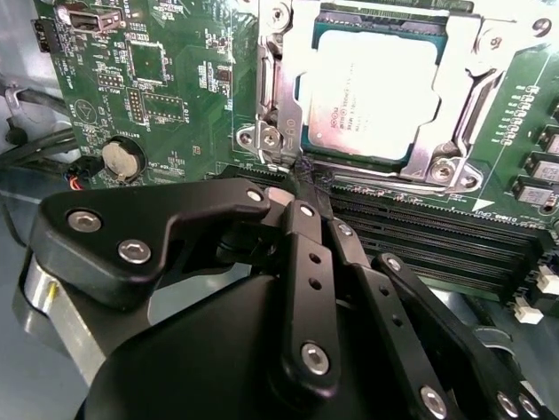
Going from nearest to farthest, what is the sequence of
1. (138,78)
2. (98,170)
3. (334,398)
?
(334,398)
(138,78)
(98,170)

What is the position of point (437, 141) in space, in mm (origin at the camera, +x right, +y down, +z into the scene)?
(58, -25, 128)

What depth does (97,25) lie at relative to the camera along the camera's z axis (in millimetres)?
130

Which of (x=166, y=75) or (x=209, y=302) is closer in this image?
(x=209, y=302)

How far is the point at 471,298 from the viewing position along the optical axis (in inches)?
6.84

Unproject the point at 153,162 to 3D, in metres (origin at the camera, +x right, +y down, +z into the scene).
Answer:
(-0.064, -0.024, 0.180)

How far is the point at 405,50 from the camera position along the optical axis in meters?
0.113

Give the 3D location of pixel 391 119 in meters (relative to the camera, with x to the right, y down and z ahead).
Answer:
(0.040, -0.033, 0.127)

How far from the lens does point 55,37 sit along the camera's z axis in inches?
5.93

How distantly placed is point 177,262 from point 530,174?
126 mm

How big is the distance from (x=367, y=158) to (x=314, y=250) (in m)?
0.061

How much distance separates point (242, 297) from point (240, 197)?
3.7cm

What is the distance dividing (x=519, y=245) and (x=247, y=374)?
0.136 metres

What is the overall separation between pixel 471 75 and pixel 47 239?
0.128 m

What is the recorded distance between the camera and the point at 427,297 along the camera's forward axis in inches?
4.23

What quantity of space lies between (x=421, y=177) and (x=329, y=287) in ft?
0.255

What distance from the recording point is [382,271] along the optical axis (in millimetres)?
115

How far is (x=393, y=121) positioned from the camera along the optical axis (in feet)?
0.417

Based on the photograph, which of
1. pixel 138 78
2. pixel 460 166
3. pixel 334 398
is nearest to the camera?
pixel 334 398

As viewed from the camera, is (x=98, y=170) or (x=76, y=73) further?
(x=98, y=170)

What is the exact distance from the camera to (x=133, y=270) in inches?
2.64

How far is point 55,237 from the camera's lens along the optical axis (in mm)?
65

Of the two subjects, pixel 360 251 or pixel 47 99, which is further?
pixel 47 99
